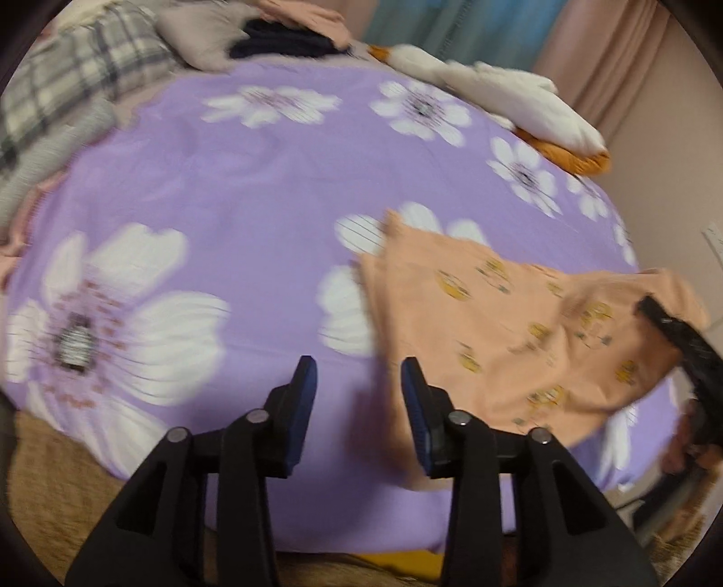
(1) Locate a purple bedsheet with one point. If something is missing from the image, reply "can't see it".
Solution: x=253, y=190
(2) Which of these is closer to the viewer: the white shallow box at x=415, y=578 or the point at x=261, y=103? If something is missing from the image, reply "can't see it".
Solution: can't see it
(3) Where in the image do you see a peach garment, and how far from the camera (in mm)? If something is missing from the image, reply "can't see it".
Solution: x=506, y=334, 211 mm
